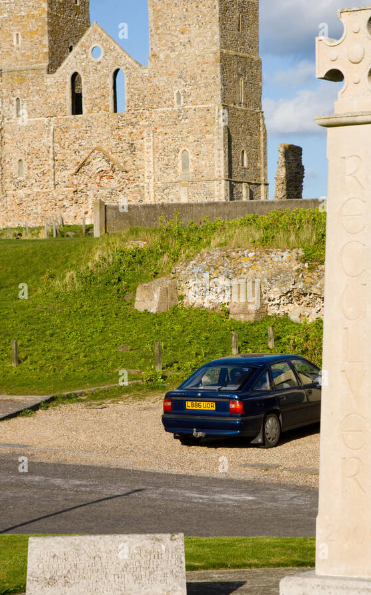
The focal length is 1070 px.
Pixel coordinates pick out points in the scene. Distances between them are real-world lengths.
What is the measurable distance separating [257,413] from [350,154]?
11629 millimetres

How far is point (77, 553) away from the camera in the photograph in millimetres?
7636

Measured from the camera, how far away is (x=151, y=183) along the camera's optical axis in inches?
2675

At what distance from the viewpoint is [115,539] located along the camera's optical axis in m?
7.67

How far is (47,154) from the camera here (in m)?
73.0

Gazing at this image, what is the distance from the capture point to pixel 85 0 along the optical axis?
8069 cm

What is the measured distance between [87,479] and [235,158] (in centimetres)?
5254

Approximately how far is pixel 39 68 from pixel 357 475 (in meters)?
70.9

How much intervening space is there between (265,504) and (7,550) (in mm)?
4630

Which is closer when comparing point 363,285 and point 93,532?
point 363,285

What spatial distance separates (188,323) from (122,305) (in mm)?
3084

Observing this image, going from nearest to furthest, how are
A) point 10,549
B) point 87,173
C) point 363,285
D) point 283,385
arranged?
1. point 363,285
2. point 10,549
3. point 283,385
4. point 87,173

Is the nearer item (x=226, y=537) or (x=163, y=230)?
(x=226, y=537)

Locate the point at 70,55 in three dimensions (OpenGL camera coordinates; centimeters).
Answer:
(-767, 1614, -7204)

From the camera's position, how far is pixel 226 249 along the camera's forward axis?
109 feet

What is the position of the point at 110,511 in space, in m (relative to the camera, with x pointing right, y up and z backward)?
(-0.94, -2.67, -13.31)

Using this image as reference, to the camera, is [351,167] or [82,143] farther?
[82,143]

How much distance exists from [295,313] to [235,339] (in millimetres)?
4003

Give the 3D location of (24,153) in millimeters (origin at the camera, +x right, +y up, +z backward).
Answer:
(-11075, 9932, -74207)

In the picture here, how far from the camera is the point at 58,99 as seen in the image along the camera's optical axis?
72.9m

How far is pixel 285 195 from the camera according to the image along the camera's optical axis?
208 feet

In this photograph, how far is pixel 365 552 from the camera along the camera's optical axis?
282 inches

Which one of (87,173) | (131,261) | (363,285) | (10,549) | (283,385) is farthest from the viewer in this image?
(87,173)
